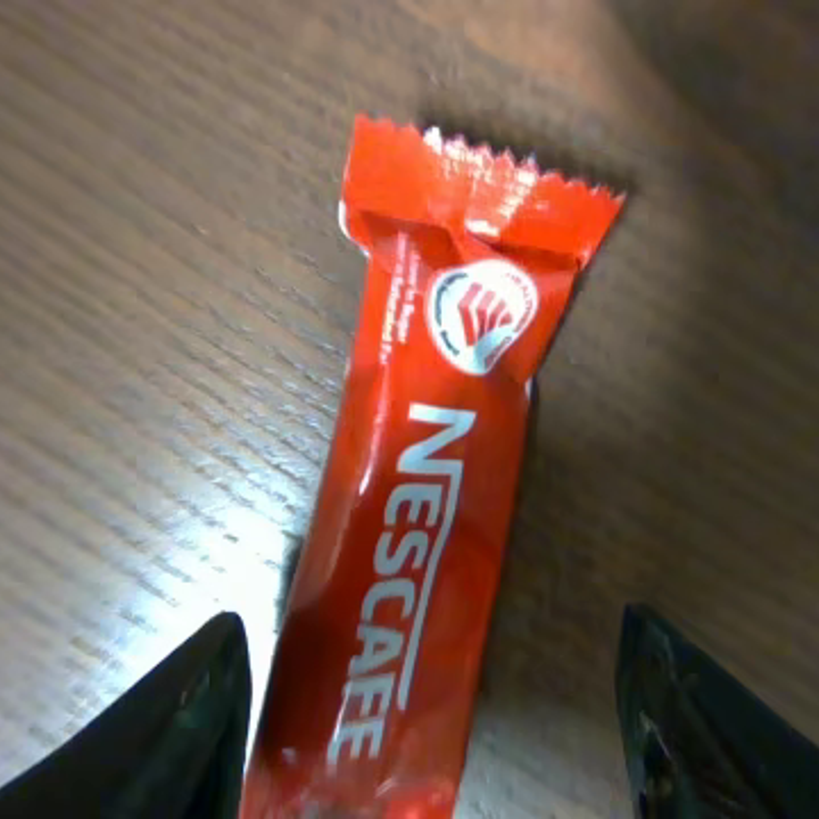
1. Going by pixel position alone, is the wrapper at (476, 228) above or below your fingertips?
above
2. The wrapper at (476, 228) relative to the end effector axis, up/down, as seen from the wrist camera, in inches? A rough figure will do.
up 2
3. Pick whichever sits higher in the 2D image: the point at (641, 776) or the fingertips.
the fingertips
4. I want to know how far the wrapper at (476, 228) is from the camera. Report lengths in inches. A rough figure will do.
4
